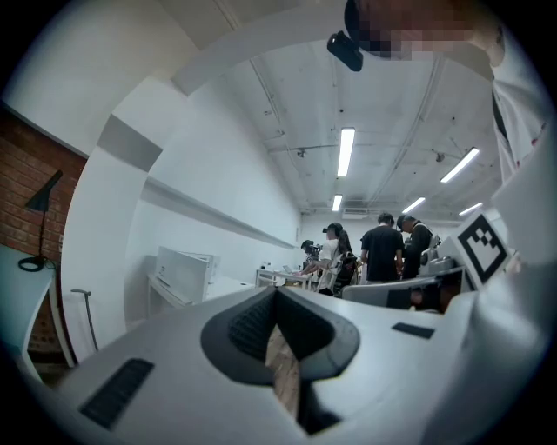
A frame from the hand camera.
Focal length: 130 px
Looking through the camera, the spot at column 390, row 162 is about 2.4 m away.
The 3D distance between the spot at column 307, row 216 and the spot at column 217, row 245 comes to 4.3 m.
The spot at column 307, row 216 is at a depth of 5.3 m.
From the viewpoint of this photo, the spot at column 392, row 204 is 4.0 m away.
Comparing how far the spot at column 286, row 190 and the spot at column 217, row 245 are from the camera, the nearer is the spot at column 217, row 245.
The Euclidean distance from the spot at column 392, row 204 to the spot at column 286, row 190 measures 4.1 m.
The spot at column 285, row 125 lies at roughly 1.9 m from the camera.
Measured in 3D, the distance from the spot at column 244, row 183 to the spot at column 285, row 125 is 1.3 m.
